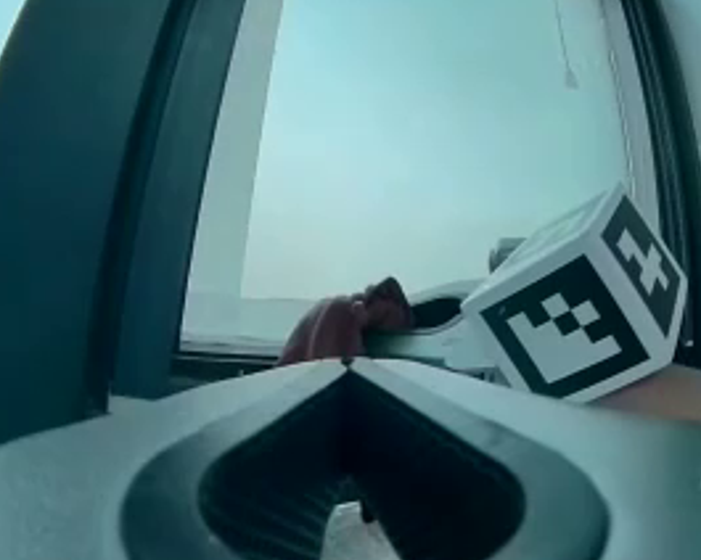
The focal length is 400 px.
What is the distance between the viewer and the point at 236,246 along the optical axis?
1.067ft

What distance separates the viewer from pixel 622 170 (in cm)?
67.0

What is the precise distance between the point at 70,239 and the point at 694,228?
0.89 meters

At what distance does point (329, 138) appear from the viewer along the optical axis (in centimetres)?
36.7

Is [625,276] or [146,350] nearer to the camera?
[625,276]

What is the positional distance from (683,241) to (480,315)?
699 millimetres

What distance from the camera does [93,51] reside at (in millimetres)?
166

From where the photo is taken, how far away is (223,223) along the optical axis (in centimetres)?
31.9

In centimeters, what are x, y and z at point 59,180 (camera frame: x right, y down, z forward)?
(-14.3, -4.1, 16.5)

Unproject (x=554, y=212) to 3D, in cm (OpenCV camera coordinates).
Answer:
(29.4, -8.6, 54.1)

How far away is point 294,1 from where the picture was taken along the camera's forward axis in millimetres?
347

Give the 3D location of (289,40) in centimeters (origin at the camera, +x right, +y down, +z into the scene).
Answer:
(-6.0, -23.5, 34.5)

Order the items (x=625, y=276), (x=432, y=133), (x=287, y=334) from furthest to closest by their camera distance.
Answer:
(x=432, y=133) → (x=287, y=334) → (x=625, y=276)

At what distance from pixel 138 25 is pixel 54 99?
6.5 centimetres

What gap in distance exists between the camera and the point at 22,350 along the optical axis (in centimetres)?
16.1

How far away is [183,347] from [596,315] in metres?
0.24

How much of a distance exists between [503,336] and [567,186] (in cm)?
50.1

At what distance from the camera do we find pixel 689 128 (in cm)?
61.2

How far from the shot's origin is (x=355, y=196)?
381mm

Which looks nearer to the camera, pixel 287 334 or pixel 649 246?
pixel 649 246

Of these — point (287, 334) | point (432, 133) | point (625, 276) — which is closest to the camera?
point (625, 276)

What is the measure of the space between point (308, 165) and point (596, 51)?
0.72 meters

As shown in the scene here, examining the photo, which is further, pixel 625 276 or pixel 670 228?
pixel 670 228
